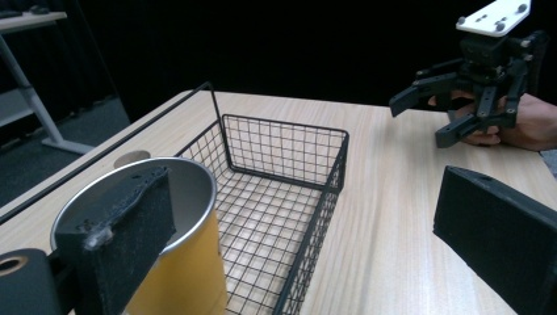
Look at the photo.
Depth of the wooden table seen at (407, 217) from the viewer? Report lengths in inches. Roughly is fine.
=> 11 inches
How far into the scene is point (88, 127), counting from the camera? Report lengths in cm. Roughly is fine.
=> 196 centimetres
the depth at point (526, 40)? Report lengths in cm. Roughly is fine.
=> 27 centimetres
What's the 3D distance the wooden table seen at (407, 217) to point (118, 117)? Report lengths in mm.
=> 2236 millimetres
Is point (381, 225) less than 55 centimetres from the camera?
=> Yes
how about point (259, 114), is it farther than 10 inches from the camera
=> Yes
